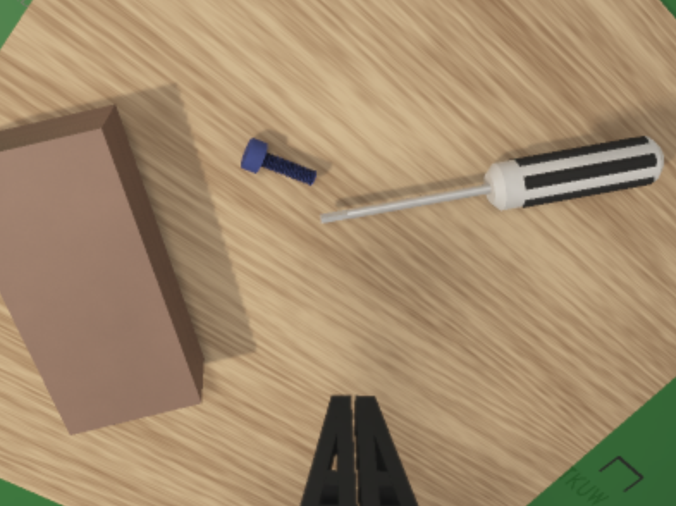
- the screwdriver lateral offset from jaws (mm): right by 72
- the bolt separation from fingertips (mm): 107
- Fingers up or down in cam image for the spot at pixel column 441, row 133: up
- the block fingertip range (mm): 114
